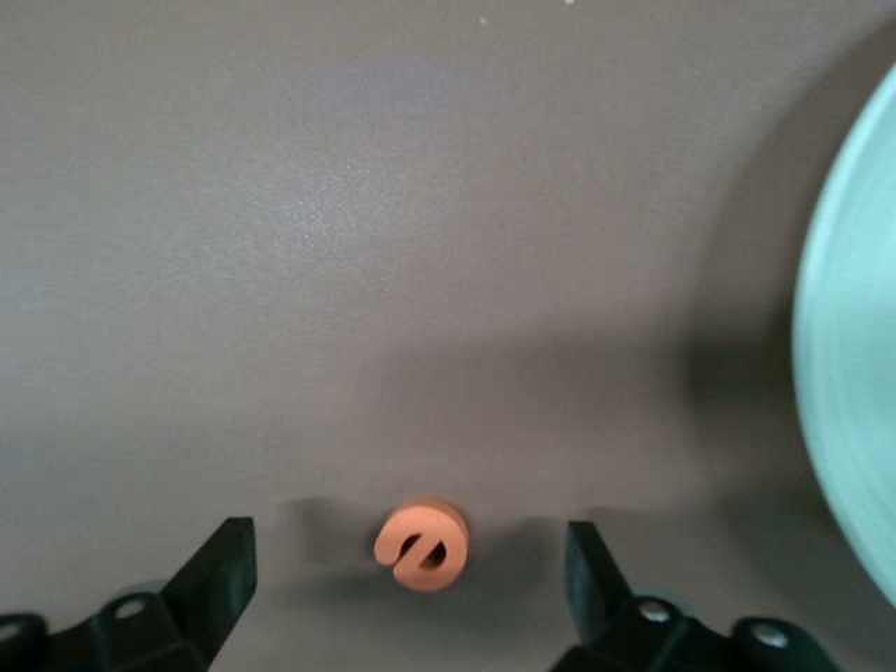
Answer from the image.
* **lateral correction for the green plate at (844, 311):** Right
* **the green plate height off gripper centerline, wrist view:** 69 mm up
